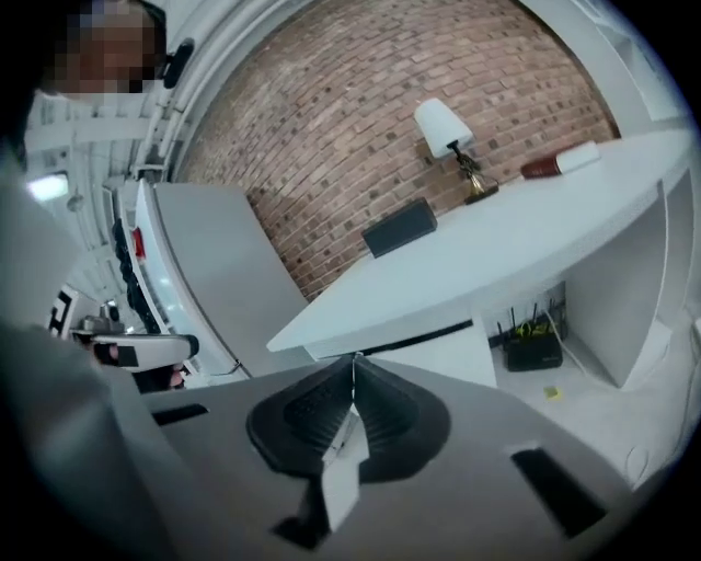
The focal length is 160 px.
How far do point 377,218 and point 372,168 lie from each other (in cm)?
22.3

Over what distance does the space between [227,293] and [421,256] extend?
0.68m

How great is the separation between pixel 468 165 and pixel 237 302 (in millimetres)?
990

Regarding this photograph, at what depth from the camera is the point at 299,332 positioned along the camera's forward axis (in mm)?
261

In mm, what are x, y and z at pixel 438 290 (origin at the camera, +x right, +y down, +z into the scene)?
(80, 12, 143)

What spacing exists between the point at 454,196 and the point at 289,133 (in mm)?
863

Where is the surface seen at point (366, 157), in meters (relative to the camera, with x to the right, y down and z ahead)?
(0.061, -0.524, 0.627)

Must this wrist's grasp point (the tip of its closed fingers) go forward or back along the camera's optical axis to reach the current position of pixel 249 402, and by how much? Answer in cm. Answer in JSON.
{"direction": "back", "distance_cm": 6.2}

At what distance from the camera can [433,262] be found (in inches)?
8.53

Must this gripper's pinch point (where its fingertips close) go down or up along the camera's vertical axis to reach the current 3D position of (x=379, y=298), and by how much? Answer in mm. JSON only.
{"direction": "up", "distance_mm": 26}

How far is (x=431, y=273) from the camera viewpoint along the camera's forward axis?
0.618ft

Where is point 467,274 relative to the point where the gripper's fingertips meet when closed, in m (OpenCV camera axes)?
(0.115, -0.056, 0.031)

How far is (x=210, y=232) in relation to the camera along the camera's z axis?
0.57 metres

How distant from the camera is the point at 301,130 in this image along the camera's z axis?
65.6cm

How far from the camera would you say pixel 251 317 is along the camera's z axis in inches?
23.93

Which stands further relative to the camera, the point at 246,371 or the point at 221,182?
the point at 221,182

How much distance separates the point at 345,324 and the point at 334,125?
0.87 metres

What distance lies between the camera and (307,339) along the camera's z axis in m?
0.23

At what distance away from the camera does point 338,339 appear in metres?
0.27

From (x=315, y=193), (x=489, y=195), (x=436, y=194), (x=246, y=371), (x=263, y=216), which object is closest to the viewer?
(x=489, y=195)

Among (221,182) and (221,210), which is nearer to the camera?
(221,210)

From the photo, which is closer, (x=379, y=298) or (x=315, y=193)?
(x=379, y=298)

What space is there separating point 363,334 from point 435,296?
0.14 metres

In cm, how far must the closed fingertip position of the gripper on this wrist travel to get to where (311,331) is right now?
14.5

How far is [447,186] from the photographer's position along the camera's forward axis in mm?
571

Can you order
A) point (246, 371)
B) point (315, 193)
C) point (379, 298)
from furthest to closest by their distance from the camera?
point (315, 193) → point (246, 371) → point (379, 298)

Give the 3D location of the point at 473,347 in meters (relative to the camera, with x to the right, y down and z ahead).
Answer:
(0.175, 0.101, 0.198)
